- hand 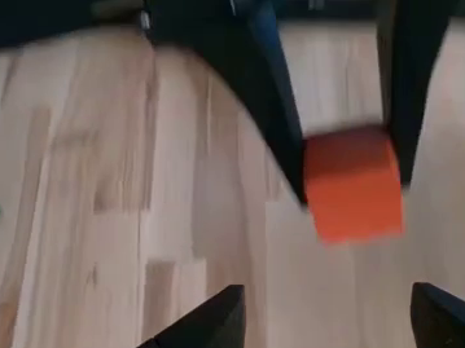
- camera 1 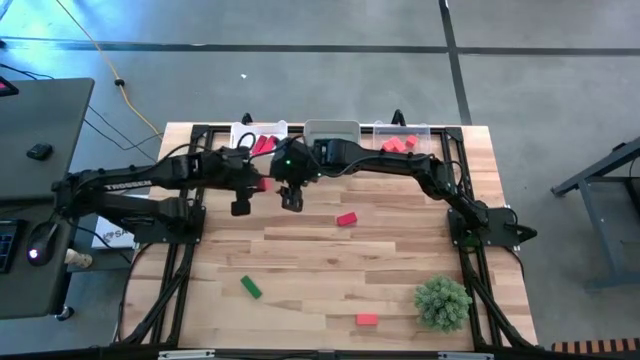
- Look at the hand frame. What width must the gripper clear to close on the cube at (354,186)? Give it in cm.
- 3.3 cm
